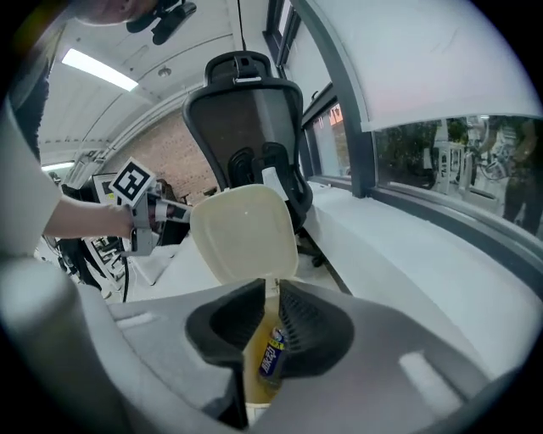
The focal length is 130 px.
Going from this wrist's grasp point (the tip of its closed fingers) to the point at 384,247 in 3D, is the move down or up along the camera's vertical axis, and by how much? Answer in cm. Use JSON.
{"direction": "down", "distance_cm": 3.5}

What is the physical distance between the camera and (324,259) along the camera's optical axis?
2.497 feet

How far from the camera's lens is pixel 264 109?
17.40 inches

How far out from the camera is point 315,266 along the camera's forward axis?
77.2 cm

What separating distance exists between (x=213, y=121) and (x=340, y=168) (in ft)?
3.531

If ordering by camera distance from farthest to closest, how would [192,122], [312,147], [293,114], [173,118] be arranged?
[173,118] → [312,147] → [293,114] → [192,122]

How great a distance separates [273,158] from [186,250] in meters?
1.620

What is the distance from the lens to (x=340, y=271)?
1.821 feet

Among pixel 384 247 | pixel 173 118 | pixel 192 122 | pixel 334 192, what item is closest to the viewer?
pixel 384 247

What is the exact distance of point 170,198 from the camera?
2.075 metres

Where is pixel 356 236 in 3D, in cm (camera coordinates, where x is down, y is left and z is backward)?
(6.7, -28.8, -39.0)

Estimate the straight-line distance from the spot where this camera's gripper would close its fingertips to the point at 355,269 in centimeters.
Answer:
47.7

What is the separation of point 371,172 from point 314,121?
858 mm

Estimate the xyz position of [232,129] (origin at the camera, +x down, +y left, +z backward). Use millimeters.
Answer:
(-356, 158, -446)

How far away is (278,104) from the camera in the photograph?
44.6 cm

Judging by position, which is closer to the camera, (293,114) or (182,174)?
(293,114)

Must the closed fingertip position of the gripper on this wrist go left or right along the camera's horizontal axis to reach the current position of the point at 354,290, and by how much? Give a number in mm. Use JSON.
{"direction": "right", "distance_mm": 353}

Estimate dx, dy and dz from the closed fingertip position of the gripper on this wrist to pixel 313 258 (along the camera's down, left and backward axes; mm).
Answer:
(218, -281, -704)

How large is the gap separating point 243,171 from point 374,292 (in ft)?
2.249

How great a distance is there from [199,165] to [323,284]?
2837 millimetres

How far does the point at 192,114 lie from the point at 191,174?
2.511 m

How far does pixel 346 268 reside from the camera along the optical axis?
1.610ft

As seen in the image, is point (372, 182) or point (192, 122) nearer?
point (192, 122)

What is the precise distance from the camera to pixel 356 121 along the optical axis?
1.634 feet

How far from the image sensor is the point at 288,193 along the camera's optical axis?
22.08 inches

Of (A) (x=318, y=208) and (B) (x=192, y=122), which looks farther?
(A) (x=318, y=208)

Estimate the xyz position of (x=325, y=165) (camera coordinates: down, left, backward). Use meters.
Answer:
(-0.579, -0.592, -1.316)
